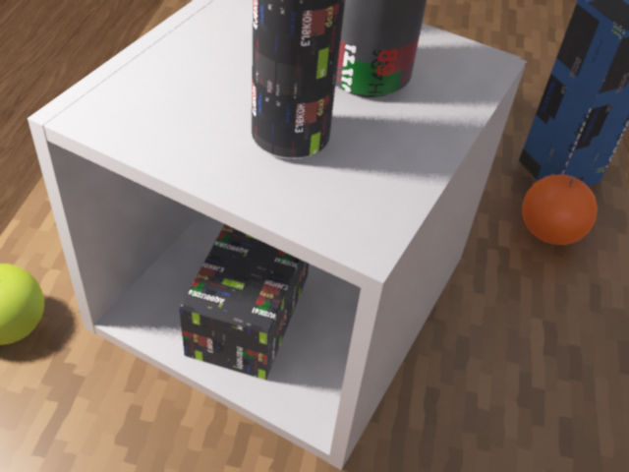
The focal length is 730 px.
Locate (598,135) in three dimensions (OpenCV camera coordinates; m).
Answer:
(0.301, -0.107, 0.776)

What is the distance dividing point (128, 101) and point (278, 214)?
14.9 centimetres

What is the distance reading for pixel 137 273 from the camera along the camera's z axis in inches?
26.89

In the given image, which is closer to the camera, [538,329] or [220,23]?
[220,23]

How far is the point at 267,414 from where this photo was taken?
23.73 inches

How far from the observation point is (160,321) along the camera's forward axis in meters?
0.658

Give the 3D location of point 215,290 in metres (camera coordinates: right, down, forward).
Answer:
(-0.081, 0.045, 0.599)

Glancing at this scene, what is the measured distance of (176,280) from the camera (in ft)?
2.266

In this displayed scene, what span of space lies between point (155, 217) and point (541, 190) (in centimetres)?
38.5

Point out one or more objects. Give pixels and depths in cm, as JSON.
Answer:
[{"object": "box", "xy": [241, 304], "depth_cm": 59.1}]

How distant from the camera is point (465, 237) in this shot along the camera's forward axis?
2.329ft

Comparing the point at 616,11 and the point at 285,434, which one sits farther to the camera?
the point at 616,11

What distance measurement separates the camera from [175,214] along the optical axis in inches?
27.69

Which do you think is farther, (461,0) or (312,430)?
(461,0)

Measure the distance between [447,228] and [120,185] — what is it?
26.6 cm

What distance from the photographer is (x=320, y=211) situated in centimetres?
44.9

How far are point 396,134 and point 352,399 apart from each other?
18.7 centimetres

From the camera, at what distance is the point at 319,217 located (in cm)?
44.5
